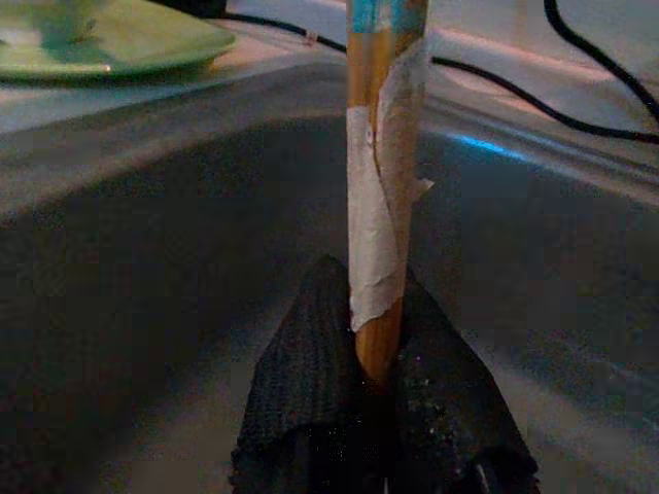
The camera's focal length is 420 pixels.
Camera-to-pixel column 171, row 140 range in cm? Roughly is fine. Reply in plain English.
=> About 18 cm from the camera.
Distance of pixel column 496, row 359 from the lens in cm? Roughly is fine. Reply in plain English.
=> About 31 cm from the camera.
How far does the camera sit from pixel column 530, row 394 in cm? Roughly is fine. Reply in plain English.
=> 30 cm, roughly.
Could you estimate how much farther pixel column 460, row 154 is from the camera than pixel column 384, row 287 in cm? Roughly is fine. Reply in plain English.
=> Looks like 20 cm.
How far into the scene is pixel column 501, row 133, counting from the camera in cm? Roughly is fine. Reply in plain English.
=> Its depth is about 27 cm.
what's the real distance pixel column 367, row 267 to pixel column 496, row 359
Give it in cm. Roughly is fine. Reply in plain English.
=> Straight line: 29 cm.
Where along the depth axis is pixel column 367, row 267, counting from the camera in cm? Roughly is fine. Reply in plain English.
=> That's 6 cm.
